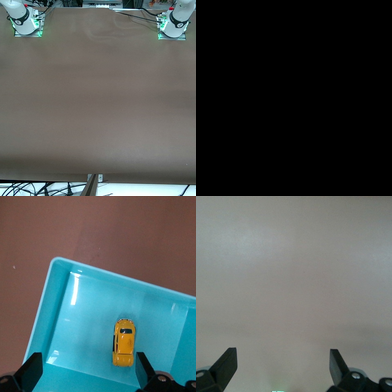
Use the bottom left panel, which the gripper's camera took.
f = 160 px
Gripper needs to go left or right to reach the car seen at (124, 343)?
right
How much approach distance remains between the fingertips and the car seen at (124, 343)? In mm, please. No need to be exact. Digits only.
152
